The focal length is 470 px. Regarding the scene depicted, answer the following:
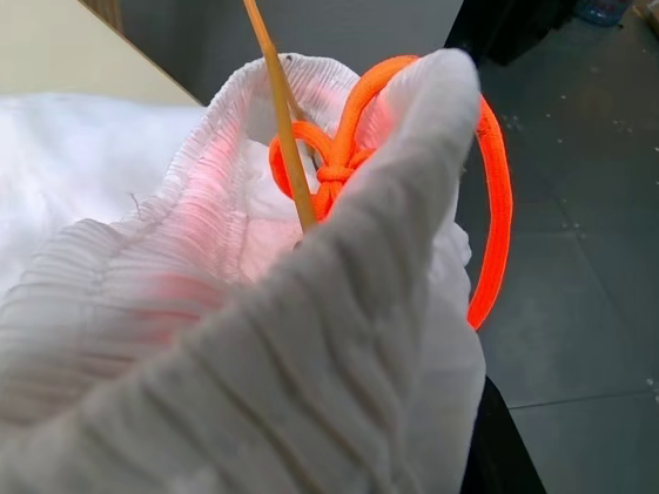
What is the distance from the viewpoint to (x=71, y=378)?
2.74 inches

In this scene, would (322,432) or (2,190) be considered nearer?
(322,432)

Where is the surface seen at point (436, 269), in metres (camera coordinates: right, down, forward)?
(0.016, 0.003, 0.072)

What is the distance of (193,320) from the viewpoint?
8.5cm

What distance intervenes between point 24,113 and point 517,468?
0.883ft

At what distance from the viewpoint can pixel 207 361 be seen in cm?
5.9

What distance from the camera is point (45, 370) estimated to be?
0.229 feet

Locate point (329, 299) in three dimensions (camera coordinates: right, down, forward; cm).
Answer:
(0.0, 0.7, 6.3)

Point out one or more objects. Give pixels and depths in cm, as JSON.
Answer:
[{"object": "orange drawstring", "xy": [342, 146], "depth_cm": 9.8}]

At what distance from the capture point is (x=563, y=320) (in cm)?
117.3

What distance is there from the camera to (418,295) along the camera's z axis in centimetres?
6.8

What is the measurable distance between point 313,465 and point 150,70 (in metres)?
0.348

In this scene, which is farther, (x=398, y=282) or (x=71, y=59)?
(x=71, y=59)

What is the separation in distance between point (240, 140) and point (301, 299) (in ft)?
0.246

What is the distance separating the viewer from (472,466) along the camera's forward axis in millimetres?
65

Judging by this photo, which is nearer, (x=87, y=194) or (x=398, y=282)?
(x=398, y=282)

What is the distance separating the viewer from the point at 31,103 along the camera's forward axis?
24.6cm

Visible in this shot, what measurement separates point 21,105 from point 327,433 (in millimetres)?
267
